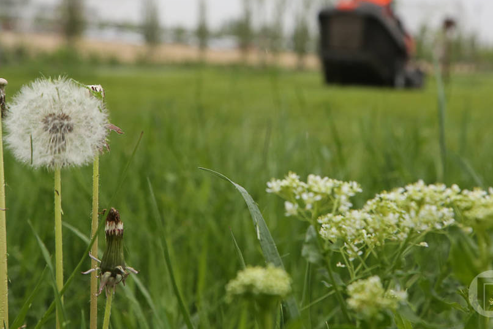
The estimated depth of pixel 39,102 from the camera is 40 cm.
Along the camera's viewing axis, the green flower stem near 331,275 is 40 cm out.
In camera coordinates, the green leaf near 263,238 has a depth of 39 cm.
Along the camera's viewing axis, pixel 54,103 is 40 cm out.
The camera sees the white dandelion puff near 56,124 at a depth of 39 cm.
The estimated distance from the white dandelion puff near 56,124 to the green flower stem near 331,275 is 15 cm.
